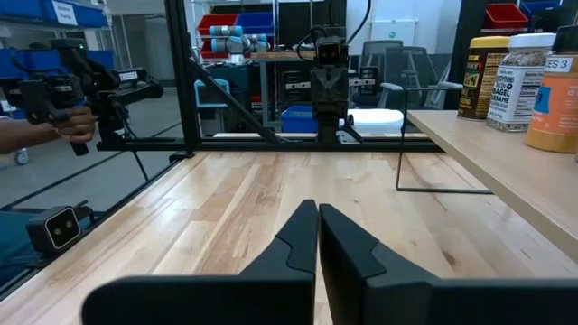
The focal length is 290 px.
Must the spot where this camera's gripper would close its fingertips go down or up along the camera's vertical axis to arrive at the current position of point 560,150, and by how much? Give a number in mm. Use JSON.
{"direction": "up", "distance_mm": 32}

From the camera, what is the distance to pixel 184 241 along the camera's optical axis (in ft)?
1.337

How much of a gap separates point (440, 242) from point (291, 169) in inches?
13.44

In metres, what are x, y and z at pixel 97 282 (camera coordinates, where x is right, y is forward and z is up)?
(-0.226, 0.339, -0.137)

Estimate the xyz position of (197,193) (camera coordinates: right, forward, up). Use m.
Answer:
(-0.175, 0.551, -0.054)

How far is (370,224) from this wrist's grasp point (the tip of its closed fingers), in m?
0.353

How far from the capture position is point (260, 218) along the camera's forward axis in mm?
462

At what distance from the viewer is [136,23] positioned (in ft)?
12.855

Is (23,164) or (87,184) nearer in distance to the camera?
(87,184)

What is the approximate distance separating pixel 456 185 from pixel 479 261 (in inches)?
9.01

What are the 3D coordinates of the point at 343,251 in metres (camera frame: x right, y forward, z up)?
(0.013, 0.071, -0.021)

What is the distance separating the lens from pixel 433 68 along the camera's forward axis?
3.571 m

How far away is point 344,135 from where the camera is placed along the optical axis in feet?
2.628

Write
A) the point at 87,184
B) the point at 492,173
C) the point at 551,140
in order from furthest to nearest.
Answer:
the point at 87,184 → the point at 551,140 → the point at 492,173

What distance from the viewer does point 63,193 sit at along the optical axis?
93.91 inches

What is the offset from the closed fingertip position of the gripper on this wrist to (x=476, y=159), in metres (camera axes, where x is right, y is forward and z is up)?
(0.161, 0.158, 0.024)

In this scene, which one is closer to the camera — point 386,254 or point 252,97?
point 386,254

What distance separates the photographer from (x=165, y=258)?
1.231 ft

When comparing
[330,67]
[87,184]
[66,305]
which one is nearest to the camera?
[66,305]

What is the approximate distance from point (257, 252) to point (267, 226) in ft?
0.209

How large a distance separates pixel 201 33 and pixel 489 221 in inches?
108.01

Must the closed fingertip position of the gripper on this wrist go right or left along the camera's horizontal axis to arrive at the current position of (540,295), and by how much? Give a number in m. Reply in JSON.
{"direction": "right", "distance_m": 0.020}

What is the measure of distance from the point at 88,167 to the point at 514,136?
135.09 inches

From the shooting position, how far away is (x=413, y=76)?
336.4 centimetres

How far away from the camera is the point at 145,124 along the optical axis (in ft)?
13.605

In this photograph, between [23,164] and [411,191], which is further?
[23,164]

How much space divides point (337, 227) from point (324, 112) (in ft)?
2.177
